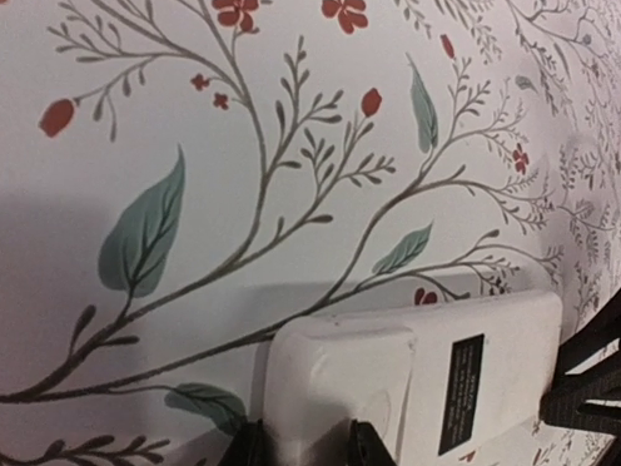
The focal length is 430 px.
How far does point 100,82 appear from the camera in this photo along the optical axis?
77mm

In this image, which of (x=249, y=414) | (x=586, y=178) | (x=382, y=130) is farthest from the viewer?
(x=586, y=178)

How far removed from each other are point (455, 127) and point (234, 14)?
0.281 feet

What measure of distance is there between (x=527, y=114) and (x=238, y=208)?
5.87 inches

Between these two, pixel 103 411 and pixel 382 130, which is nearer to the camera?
pixel 103 411

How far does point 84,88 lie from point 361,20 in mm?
81

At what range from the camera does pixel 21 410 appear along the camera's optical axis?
0.07 metres

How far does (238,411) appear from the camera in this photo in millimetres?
96

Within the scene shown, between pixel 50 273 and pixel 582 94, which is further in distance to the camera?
pixel 582 94

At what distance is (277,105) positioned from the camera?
101 millimetres

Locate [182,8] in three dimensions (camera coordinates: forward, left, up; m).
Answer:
(0.085, 0.029, 0.051)

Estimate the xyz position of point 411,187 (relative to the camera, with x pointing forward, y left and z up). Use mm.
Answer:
(128, -31, 14)

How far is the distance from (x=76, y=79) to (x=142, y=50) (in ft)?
0.05

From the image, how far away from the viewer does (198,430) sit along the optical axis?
9.0 cm

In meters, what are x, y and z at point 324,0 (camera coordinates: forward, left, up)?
(0.108, -0.004, 0.065)

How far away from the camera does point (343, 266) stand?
113 millimetres

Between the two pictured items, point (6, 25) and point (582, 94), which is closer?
point (6, 25)

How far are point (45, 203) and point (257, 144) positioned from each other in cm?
4.9

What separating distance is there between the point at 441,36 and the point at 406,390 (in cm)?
11.8

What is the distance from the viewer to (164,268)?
0.09 metres

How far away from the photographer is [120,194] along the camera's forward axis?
0.08m

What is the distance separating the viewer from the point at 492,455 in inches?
6.57

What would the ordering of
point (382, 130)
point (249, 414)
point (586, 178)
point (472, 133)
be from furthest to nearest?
point (586, 178) > point (472, 133) > point (382, 130) > point (249, 414)
